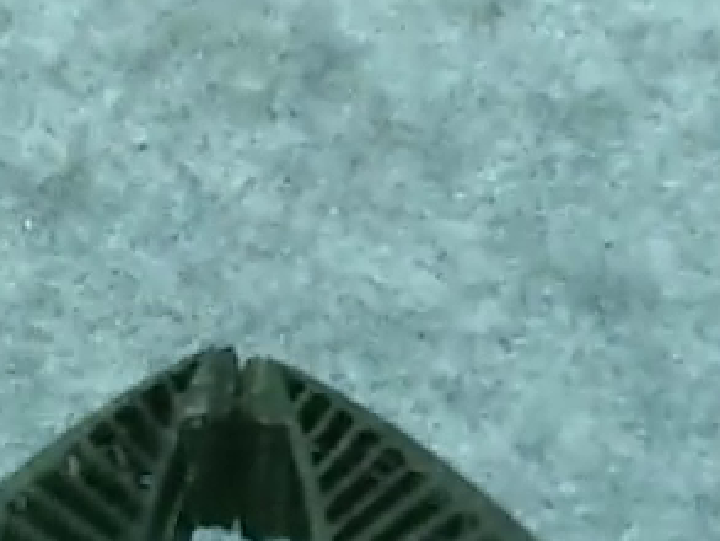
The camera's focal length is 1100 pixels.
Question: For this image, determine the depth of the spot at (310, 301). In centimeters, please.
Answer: Depth: 15.1 cm.

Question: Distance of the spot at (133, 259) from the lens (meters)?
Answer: That's 0.151 m.

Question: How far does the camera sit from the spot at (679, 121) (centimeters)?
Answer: 15.5 cm from the camera.

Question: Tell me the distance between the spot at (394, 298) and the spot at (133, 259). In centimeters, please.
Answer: 3.6 cm

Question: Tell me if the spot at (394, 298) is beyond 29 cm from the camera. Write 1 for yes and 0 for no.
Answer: 0

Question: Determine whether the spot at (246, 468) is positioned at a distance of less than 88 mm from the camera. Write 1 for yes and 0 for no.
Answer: 0

